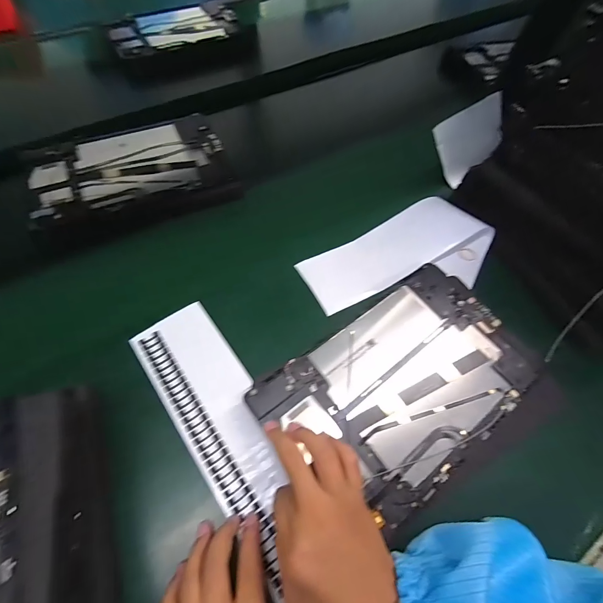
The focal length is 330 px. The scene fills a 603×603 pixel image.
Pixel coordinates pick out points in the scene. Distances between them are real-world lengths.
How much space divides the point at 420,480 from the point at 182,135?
49.7cm

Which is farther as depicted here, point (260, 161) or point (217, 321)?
point (260, 161)

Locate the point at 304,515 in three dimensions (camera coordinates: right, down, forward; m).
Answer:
(0.002, 0.134, 0.206)

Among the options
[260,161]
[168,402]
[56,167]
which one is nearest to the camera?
[168,402]

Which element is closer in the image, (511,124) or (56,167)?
(511,124)

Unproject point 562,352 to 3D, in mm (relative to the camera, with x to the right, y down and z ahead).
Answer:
(276, 54, 348)

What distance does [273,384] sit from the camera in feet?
0.942

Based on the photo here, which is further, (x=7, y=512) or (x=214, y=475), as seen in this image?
(x=214, y=475)

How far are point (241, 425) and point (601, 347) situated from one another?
362 millimetres

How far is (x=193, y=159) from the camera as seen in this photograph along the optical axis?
1.426ft

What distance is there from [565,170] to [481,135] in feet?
0.432

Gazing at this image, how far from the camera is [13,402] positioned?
22.0 centimetres

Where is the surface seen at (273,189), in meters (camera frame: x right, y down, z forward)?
(-0.044, -0.173, 0.508)

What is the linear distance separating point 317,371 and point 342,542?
126 millimetres

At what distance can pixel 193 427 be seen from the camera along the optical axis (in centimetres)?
29.1

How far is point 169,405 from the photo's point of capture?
0.981 feet

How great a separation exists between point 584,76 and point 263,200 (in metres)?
0.375

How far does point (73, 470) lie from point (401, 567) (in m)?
0.226

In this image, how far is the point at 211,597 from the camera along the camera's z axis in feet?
0.683

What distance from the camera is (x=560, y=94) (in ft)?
0.897

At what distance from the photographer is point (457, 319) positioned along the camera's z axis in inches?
12.92

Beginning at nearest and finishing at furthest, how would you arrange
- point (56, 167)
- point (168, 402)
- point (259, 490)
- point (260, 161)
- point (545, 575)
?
point (545, 575) → point (259, 490) → point (168, 402) → point (56, 167) → point (260, 161)

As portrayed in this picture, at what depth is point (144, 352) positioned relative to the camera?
0.321 m
